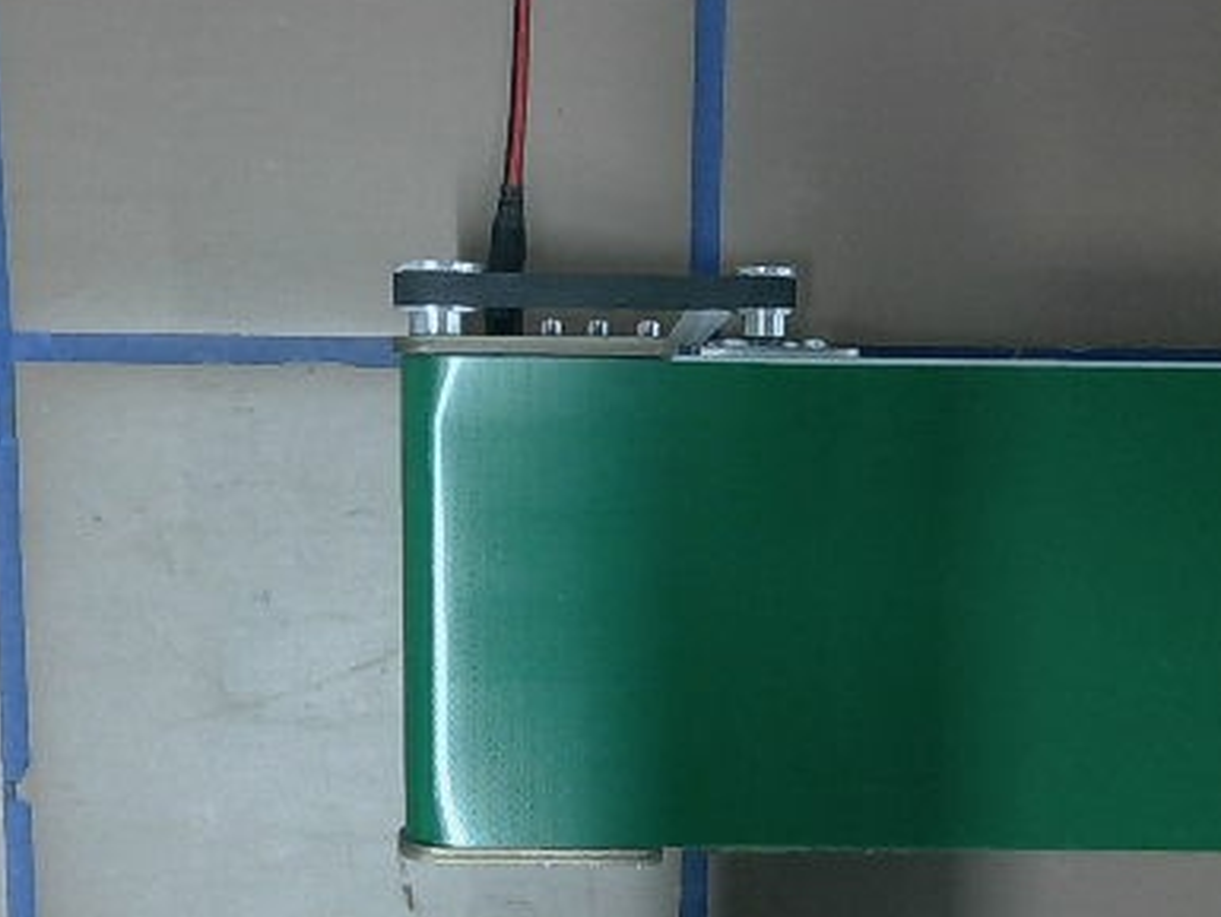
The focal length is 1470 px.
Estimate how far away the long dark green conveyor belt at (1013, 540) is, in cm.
44.5
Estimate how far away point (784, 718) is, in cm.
44.5
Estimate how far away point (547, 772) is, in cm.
44.5
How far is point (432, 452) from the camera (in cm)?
43.3
